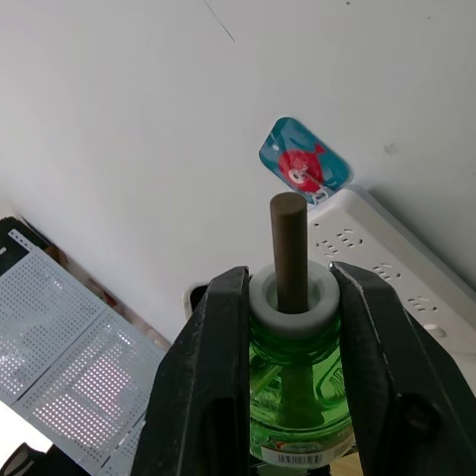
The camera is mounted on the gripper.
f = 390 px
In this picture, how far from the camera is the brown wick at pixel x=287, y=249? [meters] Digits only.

0.079

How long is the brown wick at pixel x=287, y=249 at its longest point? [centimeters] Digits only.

2.6

